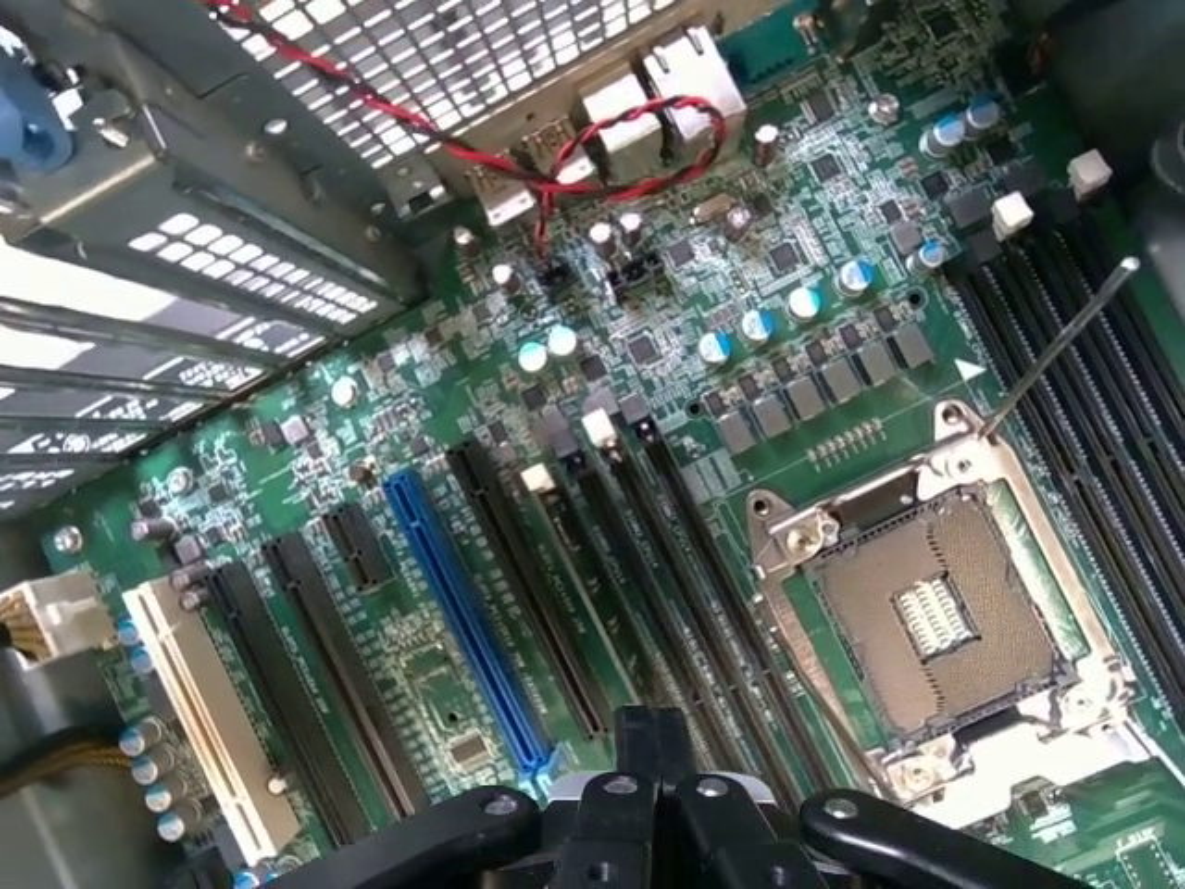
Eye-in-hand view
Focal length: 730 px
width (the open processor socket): 0.077 meters.
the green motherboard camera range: 0.202 meters.
